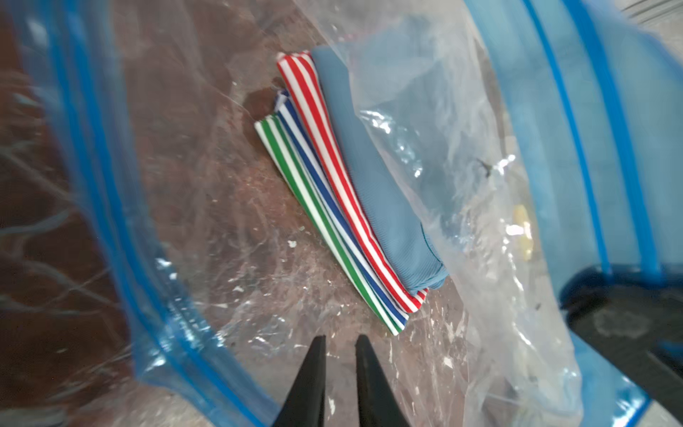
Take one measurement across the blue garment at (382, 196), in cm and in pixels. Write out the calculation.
Physical span ≈ 18.4 cm
Endpoints: (312, 54), (427, 287)
Span in the image = √((427 − 312)² + (287 − 54)²) = 260 px
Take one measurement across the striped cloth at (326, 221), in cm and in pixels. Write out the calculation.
Physical span ≈ 19.2 cm
Endpoints: (263, 119), (396, 334)
Span in the image = √((396 − 263)² + (334 − 119)²) = 253 px
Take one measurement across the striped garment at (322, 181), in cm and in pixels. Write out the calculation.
Physical span ≈ 19.1 cm
Endpoints: (277, 97), (399, 324)
Span in the image = √((399 − 277)² + (324 − 97)²) = 258 px
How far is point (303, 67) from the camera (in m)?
0.145
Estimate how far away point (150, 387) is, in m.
0.107
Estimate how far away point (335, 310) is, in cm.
18.3
